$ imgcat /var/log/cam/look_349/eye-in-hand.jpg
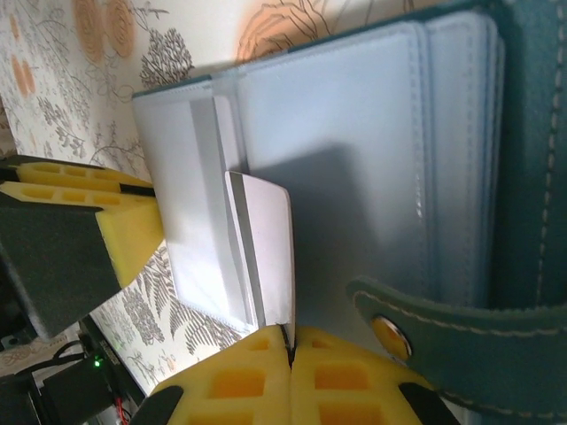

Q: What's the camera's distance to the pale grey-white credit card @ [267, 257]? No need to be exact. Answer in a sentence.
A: The distance between the lens and the pale grey-white credit card @ [267, 257] is 4 in.
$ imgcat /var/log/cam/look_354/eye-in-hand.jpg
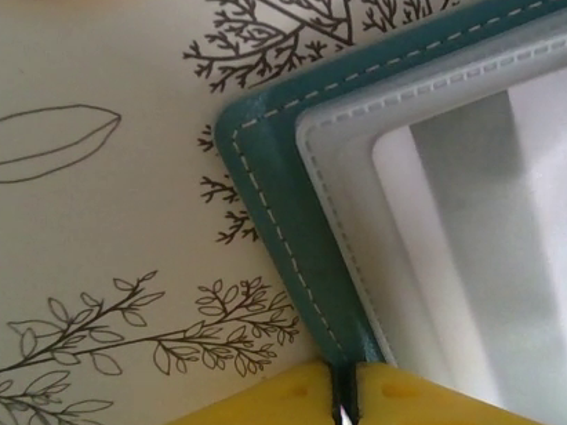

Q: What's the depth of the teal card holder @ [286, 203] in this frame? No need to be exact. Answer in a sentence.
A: The distance between the lens and the teal card holder @ [286, 203] is 3 in.
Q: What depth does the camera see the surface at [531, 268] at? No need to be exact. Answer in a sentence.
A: The surface at [531, 268] lies at roughly 3 in from the camera.
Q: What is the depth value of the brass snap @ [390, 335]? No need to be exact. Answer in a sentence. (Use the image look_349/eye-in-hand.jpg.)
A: The depth of the brass snap @ [390, 335] is 3 in.
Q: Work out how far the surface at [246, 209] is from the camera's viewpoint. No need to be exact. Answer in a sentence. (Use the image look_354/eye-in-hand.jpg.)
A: In camera coordinates, the surface at [246, 209] has a depth of 3 in.
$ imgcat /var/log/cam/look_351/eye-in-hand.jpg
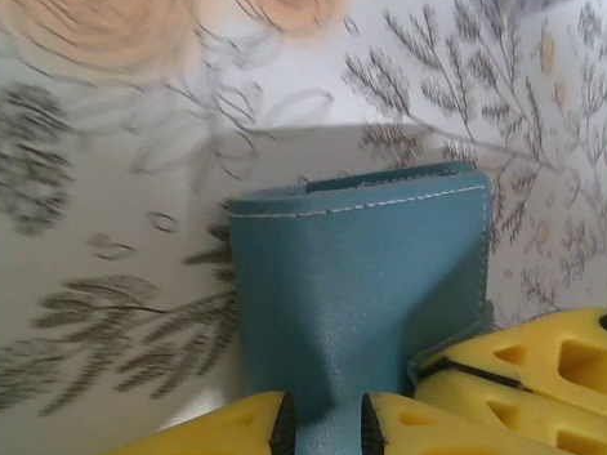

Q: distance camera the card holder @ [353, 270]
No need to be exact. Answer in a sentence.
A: The camera sees the card holder @ [353, 270] at a depth of 4 in.
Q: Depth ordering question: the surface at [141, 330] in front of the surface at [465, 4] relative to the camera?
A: yes
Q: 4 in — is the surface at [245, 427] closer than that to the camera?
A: yes
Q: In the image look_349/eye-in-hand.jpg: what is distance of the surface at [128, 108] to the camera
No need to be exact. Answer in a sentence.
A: Looking through the camera, the surface at [128, 108] is about 7 in away.
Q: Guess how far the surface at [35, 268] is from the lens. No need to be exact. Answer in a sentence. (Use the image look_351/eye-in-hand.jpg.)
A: Looking through the camera, the surface at [35, 268] is about 3 in away.
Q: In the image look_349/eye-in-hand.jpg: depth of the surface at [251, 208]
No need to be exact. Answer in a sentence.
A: The picture puts the surface at [251, 208] at a depth of 4 in.
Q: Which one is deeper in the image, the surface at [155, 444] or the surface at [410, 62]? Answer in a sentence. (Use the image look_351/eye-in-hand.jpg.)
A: When the surface at [410, 62] and the surface at [155, 444] are compared by camera distance, the farther is the surface at [410, 62].
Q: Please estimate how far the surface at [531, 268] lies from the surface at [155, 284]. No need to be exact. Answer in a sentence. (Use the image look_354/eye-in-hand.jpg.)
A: The real-world distance between the surface at [531, 268] and the surface at [155, 284] is approximately 2 in.
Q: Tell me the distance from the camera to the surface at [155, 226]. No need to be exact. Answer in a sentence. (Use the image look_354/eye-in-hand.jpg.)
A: From the look of it, the surface at [155, 226] is 3 in from the camera.
